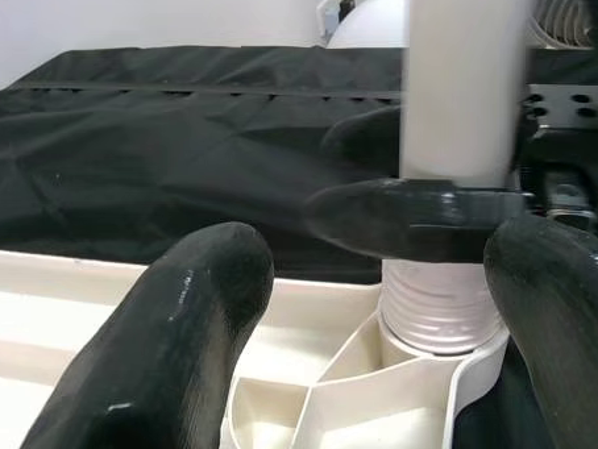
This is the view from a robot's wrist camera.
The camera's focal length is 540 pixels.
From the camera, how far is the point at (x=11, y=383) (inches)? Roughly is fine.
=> 9 in
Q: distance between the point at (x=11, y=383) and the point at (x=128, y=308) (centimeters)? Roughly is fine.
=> 20 cm
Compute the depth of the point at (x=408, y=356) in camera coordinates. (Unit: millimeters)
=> 210 mm
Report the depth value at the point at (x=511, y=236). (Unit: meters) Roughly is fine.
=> 0.09 m
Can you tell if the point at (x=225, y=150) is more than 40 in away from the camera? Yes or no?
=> No
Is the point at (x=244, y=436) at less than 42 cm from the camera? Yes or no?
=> Yes
